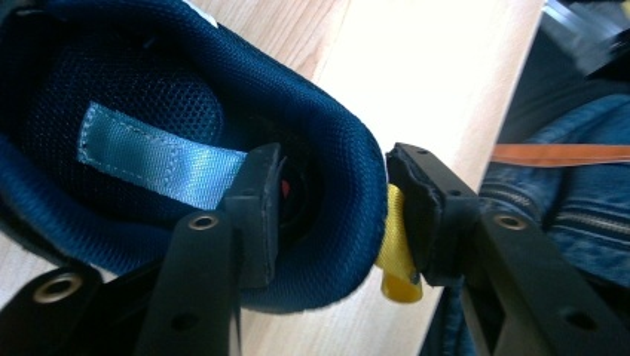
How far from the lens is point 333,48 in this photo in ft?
0.579

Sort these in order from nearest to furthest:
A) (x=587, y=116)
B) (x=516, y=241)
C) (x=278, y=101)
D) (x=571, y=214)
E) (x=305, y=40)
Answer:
(x=516, y=241) < (x=278, y=101) < (x=305, y=40) < (x=571, y=214) < (x=587, y=116)

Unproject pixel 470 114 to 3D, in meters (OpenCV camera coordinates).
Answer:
(0.093, -0.038, 0.193)

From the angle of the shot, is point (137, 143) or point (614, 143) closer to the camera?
point (137, 143)

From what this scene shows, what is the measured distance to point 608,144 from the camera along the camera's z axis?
230 millimetres

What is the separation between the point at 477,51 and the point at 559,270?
0.177 meters

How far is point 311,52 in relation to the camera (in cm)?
17.4

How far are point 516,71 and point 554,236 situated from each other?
0.395ft

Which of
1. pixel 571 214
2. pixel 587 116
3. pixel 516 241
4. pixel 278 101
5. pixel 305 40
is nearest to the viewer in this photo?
pixel 516 241

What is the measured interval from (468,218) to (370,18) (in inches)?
5.72

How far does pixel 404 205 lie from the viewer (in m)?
0.097

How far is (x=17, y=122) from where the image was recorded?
0.107 metres

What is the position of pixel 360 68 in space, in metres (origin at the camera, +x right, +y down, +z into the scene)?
(0.025, -0.061, 0.179)

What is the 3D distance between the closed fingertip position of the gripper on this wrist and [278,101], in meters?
0.027

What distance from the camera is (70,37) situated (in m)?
0.110

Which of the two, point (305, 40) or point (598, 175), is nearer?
point (305, 40)

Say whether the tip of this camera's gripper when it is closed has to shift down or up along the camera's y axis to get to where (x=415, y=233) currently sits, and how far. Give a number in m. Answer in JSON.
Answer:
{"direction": "down", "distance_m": 0.020}

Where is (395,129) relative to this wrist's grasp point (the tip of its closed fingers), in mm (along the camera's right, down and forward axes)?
(41, -23, 74)

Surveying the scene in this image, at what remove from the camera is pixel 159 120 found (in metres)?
0.109

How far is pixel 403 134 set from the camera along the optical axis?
0.598ft

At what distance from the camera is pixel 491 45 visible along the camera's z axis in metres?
0.200

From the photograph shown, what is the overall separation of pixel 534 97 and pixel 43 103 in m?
0.316

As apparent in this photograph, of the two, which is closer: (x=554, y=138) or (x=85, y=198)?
(x=85, y=198)

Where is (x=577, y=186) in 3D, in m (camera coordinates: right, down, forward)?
(0.188, 0.006, 0.229)

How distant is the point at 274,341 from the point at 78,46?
0.149m

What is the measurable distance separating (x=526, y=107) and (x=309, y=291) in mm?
263

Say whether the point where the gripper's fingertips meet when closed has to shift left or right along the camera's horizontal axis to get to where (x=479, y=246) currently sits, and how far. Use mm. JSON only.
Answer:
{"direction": "right", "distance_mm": 32}
